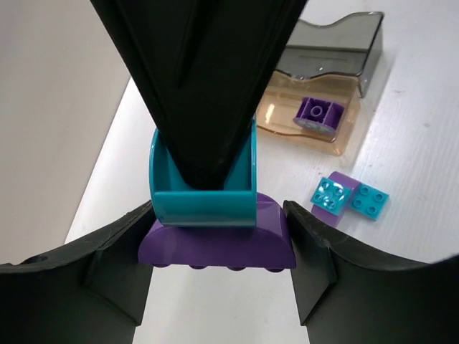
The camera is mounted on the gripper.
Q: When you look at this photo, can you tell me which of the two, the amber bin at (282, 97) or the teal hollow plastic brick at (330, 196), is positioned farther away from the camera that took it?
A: The amber bin
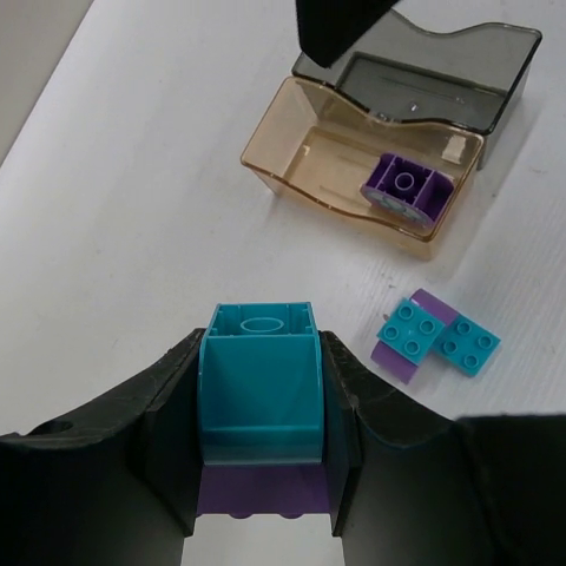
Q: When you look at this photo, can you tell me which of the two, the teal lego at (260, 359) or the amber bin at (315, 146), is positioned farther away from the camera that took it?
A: The amber bin
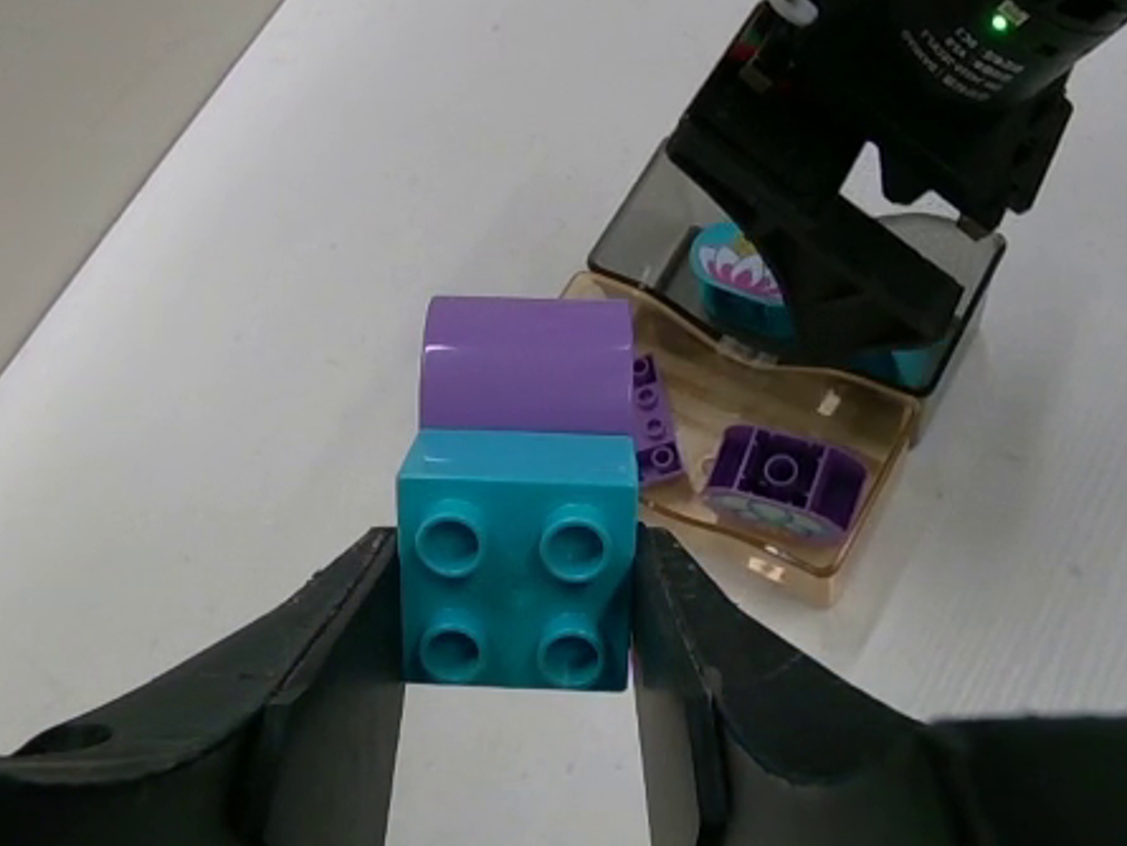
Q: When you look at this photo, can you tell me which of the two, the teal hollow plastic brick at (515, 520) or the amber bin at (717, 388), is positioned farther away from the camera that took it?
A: The amber bin
